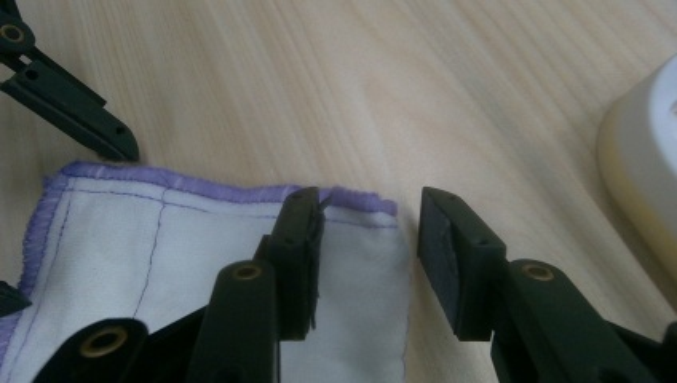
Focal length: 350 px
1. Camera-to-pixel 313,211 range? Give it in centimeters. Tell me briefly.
Roughly 8.8 centimeters from the viewpoint.
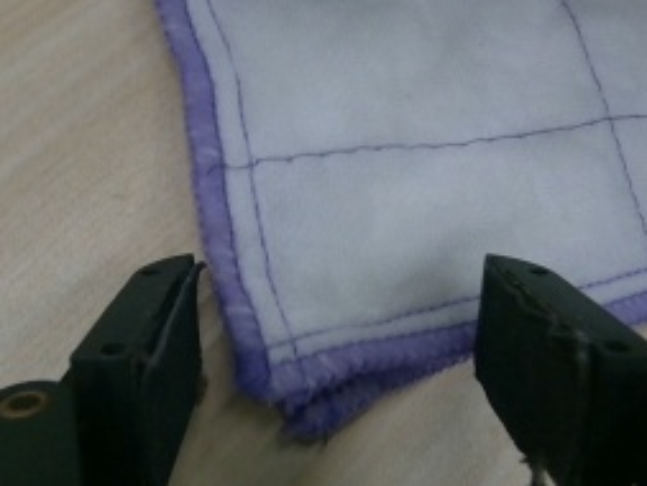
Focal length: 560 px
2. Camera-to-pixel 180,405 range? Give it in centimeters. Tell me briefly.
Roughly 7.7 centimeters from the viewpoint.
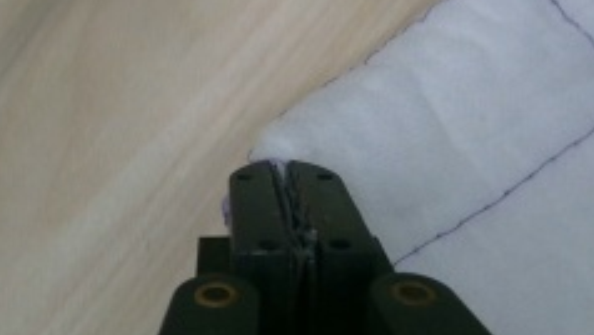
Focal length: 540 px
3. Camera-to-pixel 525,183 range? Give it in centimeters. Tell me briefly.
Roughly 13.2 centimeters from the viewpoint.
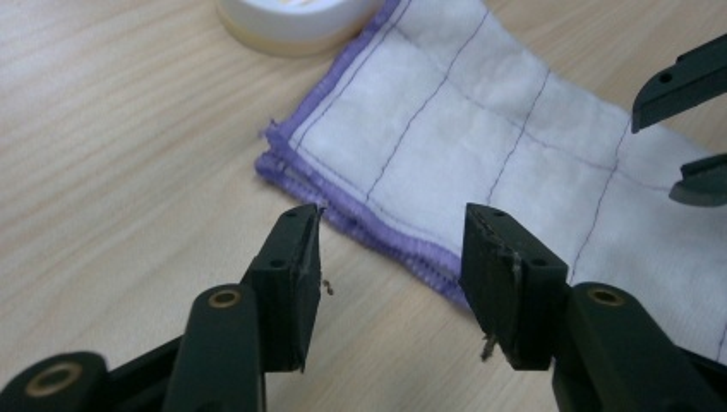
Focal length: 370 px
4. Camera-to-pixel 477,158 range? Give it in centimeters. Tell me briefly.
Roughly 17.2 centimeters from the viewpoint.
